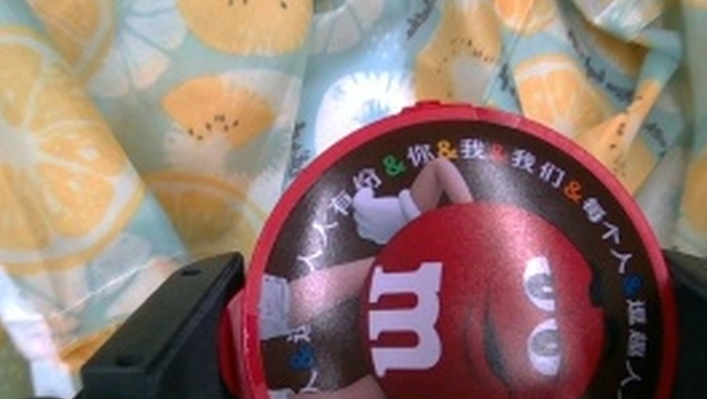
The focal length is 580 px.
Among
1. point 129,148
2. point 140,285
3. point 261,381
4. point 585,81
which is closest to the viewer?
point 261,381

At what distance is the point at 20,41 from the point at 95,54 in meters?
0.033

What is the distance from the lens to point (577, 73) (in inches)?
7.54

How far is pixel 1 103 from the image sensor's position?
0.124 m

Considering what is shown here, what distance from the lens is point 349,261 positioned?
8.1cm

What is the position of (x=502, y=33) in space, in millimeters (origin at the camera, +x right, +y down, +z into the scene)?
(47, -52, 186)

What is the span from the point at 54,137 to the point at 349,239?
0.077m

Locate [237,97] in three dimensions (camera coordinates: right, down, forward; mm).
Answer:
(-31, -27, 160)

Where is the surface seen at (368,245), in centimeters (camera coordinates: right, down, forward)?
(0.2, 0.6, 8.2)

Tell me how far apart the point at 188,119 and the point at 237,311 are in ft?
0.281

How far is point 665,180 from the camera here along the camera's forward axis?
0.611 ft

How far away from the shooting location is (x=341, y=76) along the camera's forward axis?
179 mm

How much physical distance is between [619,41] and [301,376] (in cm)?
16.9

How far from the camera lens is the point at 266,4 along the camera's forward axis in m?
0.158

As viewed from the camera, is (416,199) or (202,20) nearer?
(416,199)

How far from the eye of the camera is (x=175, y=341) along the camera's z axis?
0.072 m

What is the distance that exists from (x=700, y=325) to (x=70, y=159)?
0.120 m

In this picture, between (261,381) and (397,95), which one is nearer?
(261,381)

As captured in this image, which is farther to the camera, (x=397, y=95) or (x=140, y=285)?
(x=397, y=95)

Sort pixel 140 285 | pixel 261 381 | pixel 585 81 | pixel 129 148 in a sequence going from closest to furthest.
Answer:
pixel 261 381
pixel 140 285
pixel 129 148
pixel 585 81

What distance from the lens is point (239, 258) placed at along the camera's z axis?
0.098 m

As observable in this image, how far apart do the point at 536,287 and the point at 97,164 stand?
93mm

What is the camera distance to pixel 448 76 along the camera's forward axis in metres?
0.175
